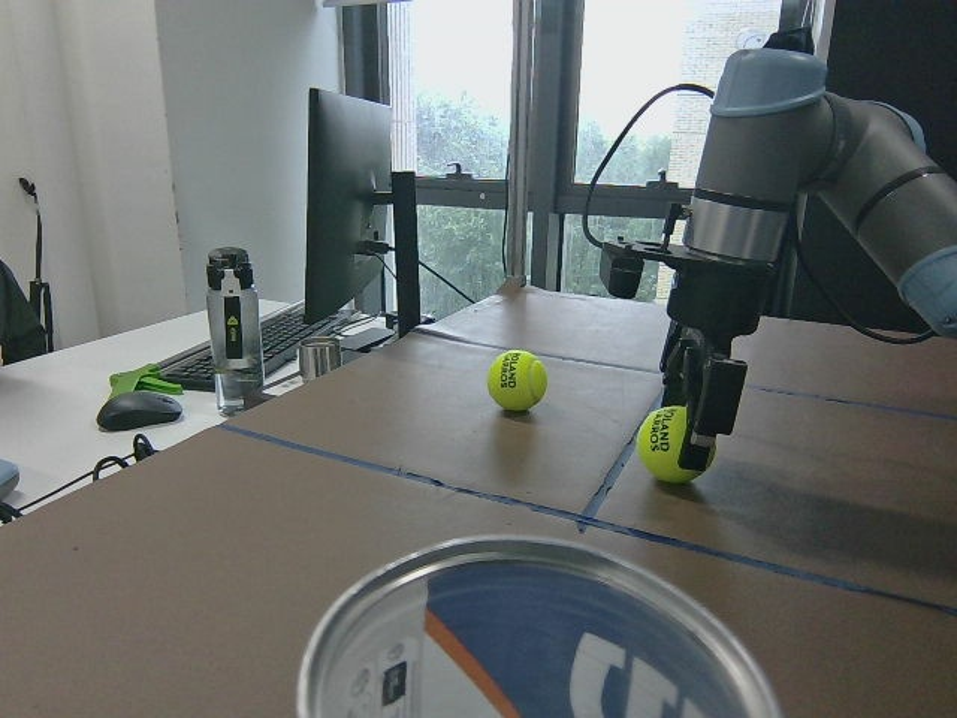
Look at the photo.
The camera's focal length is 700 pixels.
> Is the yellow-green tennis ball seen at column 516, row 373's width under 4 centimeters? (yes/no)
no
